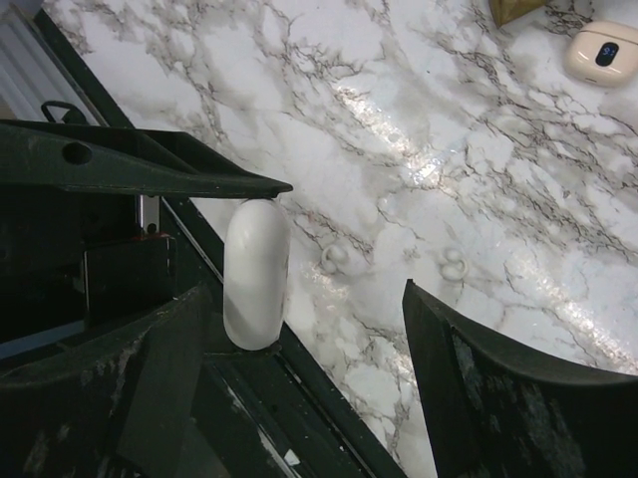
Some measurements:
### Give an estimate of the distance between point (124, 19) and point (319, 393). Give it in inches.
19.5 inches

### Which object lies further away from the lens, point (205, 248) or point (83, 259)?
point (205, 248)

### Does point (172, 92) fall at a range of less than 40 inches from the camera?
yep

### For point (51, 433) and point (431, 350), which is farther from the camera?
point (431, 350)

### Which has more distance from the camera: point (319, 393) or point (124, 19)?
point (124, 19)

